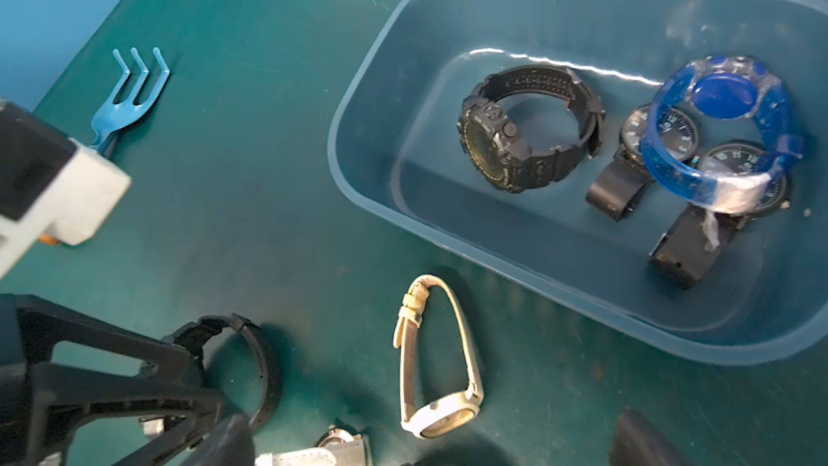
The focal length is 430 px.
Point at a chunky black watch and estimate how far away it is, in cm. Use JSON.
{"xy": [513, 165], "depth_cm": 24.0}
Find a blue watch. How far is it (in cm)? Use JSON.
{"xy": [726, 85], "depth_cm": 22.6}
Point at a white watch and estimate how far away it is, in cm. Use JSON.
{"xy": [428, 421], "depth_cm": 20.9}
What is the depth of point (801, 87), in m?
0.214
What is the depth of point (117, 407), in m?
0.176
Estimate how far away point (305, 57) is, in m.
0.397
